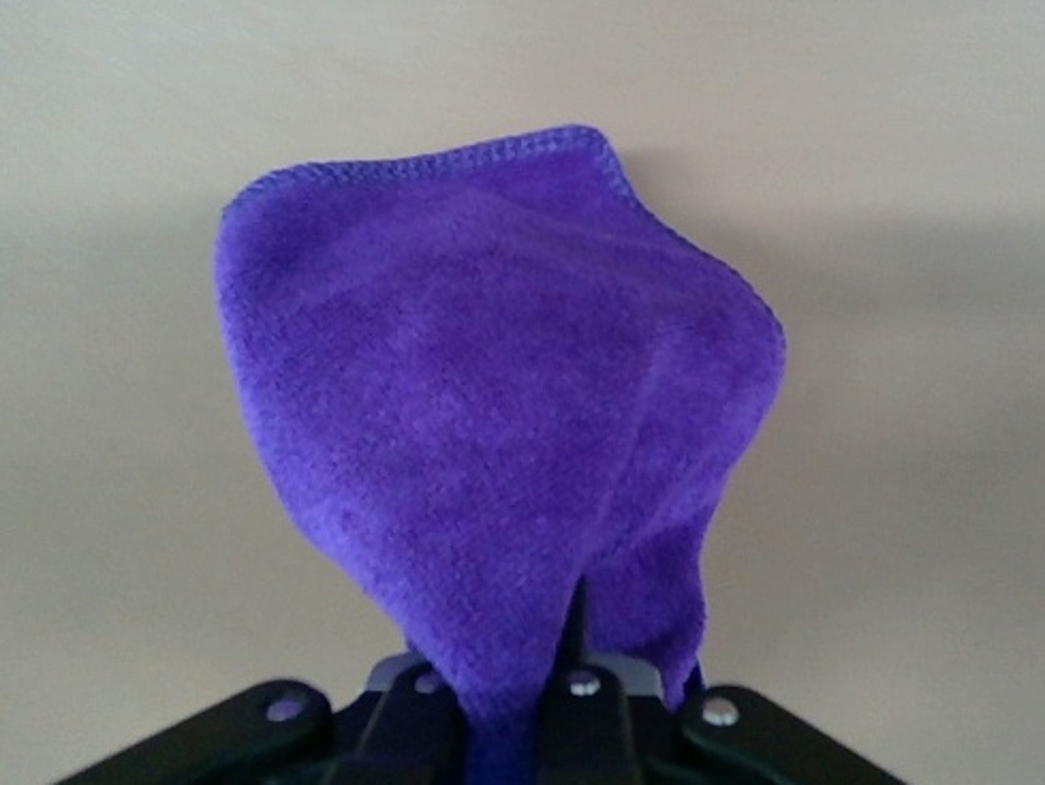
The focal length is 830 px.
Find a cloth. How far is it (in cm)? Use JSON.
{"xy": [507, 390], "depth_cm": 16.3}
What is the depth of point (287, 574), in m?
0.276
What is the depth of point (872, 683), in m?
0.284
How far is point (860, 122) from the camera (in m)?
0.243
